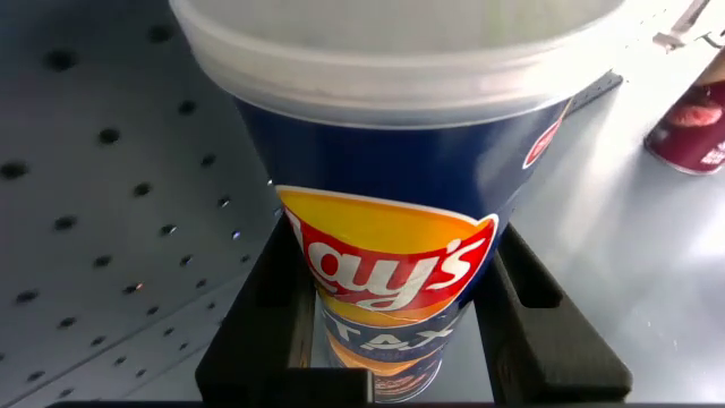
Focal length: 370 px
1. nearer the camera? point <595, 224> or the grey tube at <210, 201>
not in the image
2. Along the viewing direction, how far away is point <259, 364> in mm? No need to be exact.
~66 millimetres
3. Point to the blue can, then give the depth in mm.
<385, 147>, 49 millimetres
